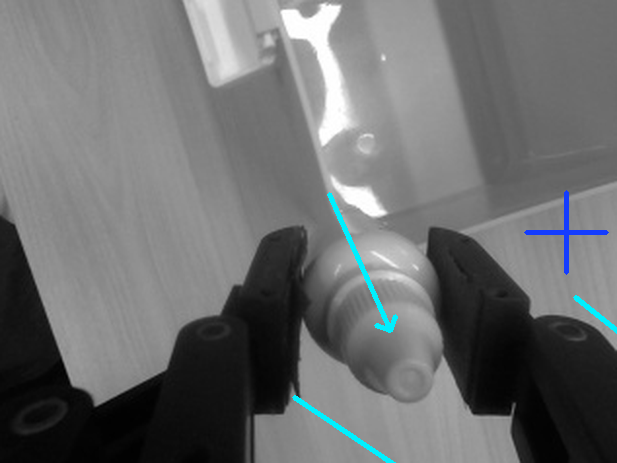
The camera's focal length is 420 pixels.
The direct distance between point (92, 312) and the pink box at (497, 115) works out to 30.5cm.
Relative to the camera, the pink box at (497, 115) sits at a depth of 29.4cm.
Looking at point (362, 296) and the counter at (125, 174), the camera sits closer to point (362, 296).
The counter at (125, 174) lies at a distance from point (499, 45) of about 26.3cm.
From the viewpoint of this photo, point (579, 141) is 22.8cm away.
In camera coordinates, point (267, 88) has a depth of 27.6cm.
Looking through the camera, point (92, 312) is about 27.7cm away.
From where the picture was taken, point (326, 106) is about 28.1cm away.
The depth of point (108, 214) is 27.3cm.
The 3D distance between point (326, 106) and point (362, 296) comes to 22.6cm.
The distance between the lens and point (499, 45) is 28.3cm.
